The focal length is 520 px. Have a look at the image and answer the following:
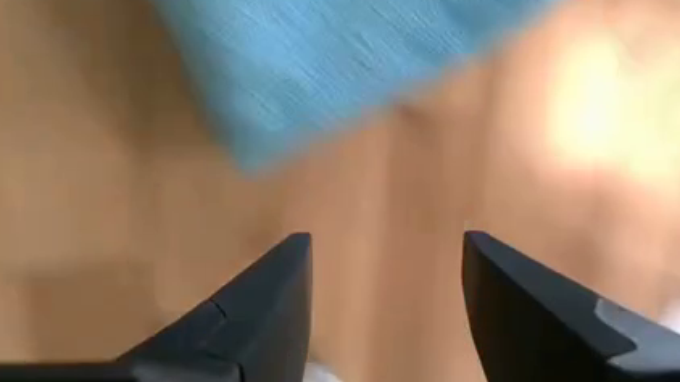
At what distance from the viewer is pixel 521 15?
0.211 metres

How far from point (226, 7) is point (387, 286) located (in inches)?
5.52

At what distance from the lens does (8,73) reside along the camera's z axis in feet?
0.469

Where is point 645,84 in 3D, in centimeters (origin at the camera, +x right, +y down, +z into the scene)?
(16.3, -5.7, 27.4)

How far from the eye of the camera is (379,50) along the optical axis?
0.186 metres

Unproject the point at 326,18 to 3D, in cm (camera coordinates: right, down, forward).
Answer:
(-0.5, -5.7, 17.2)

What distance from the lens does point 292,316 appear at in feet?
0.268

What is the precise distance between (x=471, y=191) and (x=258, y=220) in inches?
4.02

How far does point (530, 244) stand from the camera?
0.276 meters

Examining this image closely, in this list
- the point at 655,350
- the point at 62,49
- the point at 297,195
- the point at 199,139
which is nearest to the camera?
the point at 655,350

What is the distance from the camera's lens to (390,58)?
0.190 meters

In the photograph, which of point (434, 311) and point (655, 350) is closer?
point (655, 350)

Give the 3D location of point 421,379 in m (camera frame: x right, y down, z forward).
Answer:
(0.042, 0.097, 0.274)

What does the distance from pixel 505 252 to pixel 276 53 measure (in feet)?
0.342

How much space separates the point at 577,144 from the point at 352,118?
0.136m

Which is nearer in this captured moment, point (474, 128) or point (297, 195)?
point (297, 195)

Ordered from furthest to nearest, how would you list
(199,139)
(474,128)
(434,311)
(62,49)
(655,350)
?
(434,311) → (474,128) → (199,139) → (62,49) → (655,350)

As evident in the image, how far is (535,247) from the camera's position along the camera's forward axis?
0.279 m

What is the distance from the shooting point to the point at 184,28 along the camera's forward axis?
15.4cm

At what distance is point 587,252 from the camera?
30.3 cm

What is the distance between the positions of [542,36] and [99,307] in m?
0.208

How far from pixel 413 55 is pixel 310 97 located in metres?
0.044
